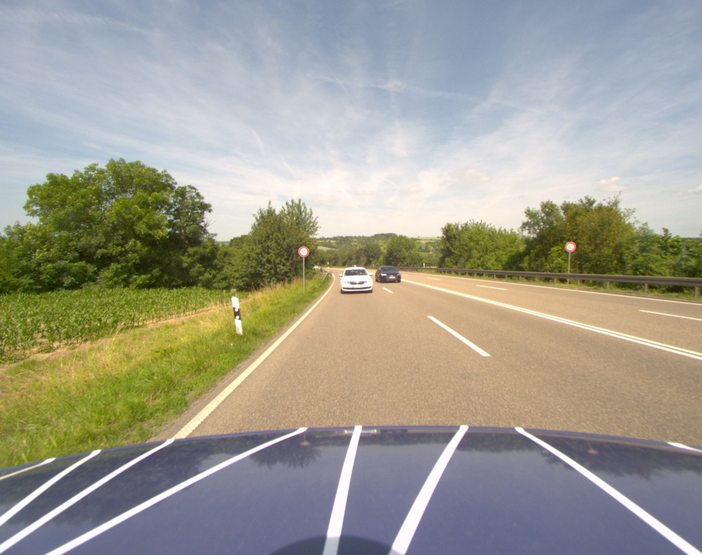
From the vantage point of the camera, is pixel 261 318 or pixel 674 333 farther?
pixel 261 318

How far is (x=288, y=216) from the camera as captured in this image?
1259 inches

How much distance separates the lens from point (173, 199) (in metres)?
28.0

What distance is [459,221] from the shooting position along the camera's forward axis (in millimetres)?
45393

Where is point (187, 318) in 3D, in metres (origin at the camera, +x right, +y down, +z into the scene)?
(-7.99, 1.98, 15.59)

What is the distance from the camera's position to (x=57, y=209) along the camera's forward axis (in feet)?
82.6

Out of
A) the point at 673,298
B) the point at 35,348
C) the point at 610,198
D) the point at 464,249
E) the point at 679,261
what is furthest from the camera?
the point at 464,249

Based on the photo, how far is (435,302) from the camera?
527 inches

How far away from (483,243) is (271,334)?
3161cm

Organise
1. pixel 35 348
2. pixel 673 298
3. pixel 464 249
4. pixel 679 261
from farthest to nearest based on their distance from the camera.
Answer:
1. pixel 464 249
2. pixel 679 261
3. pixel 673 298
4. pixel 35 348

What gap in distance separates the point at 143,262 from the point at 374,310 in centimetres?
2424

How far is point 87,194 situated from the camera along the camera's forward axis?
80.1ft

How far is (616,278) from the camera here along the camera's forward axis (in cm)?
1443

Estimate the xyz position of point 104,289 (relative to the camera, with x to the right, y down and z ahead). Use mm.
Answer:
(-18549, 850, 24144)

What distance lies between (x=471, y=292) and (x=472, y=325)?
975cm

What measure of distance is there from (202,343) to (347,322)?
389 cm

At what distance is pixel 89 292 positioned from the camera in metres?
21.2

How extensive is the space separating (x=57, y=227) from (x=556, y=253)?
3667 cm

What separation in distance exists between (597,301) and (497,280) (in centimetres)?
1376

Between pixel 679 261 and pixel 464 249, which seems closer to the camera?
pixel 679 261

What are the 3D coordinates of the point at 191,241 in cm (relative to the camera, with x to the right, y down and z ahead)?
(-1619, -364, 3236)

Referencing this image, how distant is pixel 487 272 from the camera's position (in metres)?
28.0

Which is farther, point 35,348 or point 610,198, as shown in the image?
point 610,198
